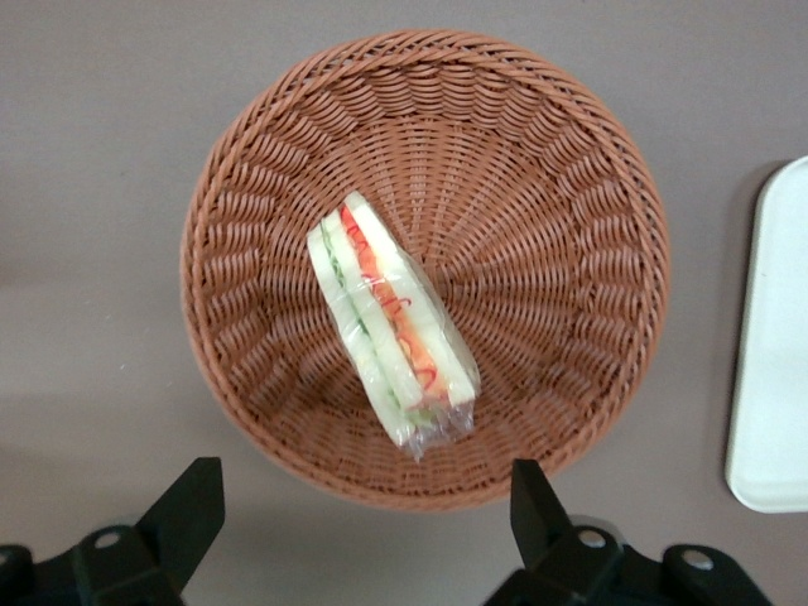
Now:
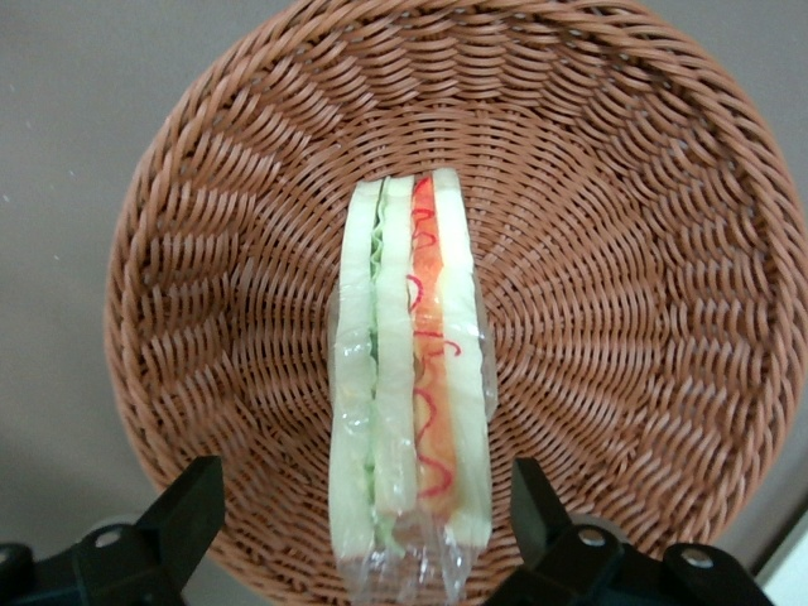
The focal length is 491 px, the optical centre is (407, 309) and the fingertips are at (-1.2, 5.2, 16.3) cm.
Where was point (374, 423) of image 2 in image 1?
[383, 368]
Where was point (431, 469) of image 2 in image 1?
[423, 374]
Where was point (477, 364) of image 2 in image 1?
[424, 303]
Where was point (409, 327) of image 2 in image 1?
[377, 304]
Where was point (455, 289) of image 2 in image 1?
[390, 267]
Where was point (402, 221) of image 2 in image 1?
[343, 243]
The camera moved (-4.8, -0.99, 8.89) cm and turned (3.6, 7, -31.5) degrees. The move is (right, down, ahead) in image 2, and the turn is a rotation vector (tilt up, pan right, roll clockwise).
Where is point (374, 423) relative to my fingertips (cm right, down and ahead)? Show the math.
In image 1: (383, 368)
Lens distortion: small
With the camera's turn undone = (383, 368) rotated by (-3.6, -7, 31.5) degrees = (288, 361)
Disparity in x = 288 - 374 = -86 px
Pixels from centre = 288 - 407 = -119 px
Depth = (focal length * move right - pixels from centre * move ahead) / disparity = (491 * (-4.8) - (-119) * 8.89) / (-86) = (-2356.8 - (-1057.91)) / (-86) = -1298.89 / (-86) = 15.1 cm
Right of the camera = (x - centre x) * depth / focal length = (374 - 407) * 15.1 / 491 = -1.0 cm
Down from the camera = (y - centre y) * depth / focal length = (423 - 309) * 15.1 / 491 = 3.5 cm
From the fingertips = (right, down, depth) - fingertips = (-1.0, 3.5, 15.1) - (-1.2, 5.2, 16.3) = (0.2, -1.7, -1.2) cm
Between the fingers? no
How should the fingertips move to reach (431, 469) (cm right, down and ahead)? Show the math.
In image 1: (423, 374)
Lens distortion: small
With the camera's turn undone = (423, 374) rotated by (-3.6, -7, 31.5) degrees = (320, 387)
Disparity in x = 320 - 431 = -111 px
Pixels from centre = 320 - 407 = -87 px
Depth = (focal length * move right - pixels from centre * move ahead) / disparity = (491 * (-4.8) - (-87) * 8.89) / (-111) = (-2356.8 - (-773.43)) / (-111) = -1583.37 / (-111) = 14.3 cm
Right of the camera = (x - centre x) * depth / focal length = (431 - 407) * 14.3 / 491 = 0.7 cm
Down from the camera = (y - centre y) * depth / focal length = (469 - 309) * 14.3 / 491 = 4.7 cm
From the fingertips = (right, down, depth) - fingertips = (0.7, 4.7, 14.3) - (-1.2, 5.2, 16.3) = (1.9, -0.5, -2.0) cm
Between the fingers? yes
